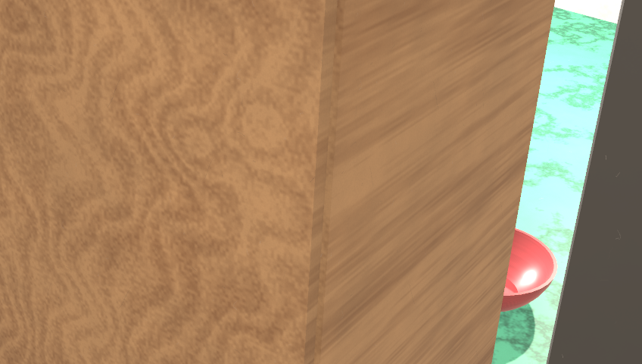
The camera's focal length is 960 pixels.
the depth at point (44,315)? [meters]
Roughly 0.561 meters.
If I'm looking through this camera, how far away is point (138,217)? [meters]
Roughly 0.479 meters.
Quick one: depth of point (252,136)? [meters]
Roughly 0.414 meters.
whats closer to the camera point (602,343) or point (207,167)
Point (207,167).
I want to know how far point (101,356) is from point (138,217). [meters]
Roughly 0.108 meters.
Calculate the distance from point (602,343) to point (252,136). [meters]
Roughly 0.263 meters.
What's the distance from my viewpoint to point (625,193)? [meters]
Roughly 0.510 meters.
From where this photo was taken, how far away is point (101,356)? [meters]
Roughly 0.543 meters.
